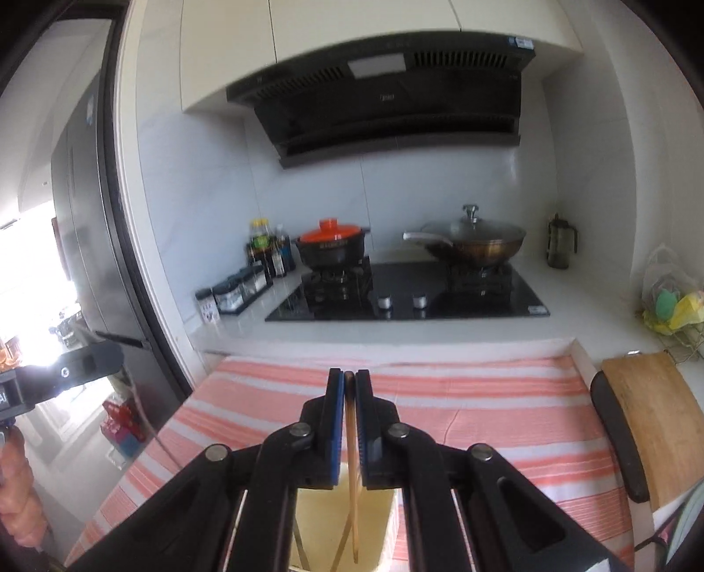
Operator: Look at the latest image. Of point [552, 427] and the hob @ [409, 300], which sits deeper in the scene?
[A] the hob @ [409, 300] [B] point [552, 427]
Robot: [A]
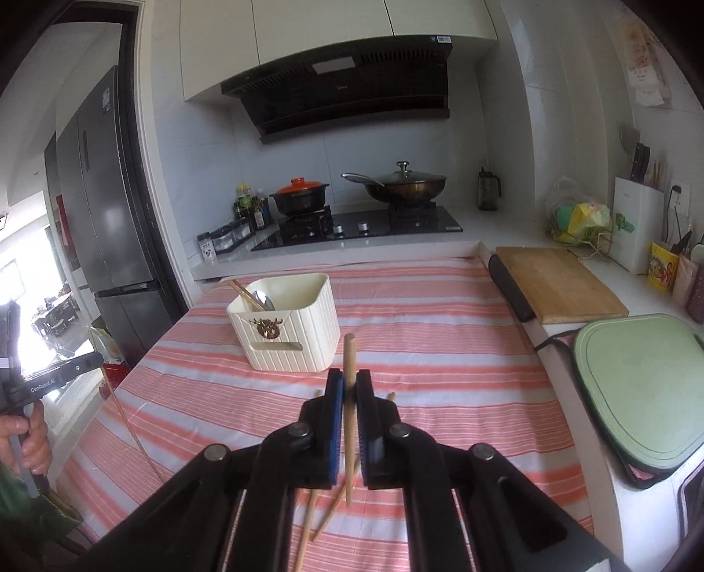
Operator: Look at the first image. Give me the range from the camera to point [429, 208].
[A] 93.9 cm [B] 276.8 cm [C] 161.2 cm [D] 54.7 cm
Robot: [A]
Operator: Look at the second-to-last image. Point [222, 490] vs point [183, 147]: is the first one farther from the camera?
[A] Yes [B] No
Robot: [B]
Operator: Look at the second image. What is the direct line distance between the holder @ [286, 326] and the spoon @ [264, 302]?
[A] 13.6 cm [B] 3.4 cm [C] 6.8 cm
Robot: [A]
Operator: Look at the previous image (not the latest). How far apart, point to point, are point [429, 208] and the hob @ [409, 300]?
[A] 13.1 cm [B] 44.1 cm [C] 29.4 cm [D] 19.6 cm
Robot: [B]
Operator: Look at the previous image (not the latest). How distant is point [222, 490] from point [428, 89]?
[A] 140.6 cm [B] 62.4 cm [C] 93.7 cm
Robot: [C]
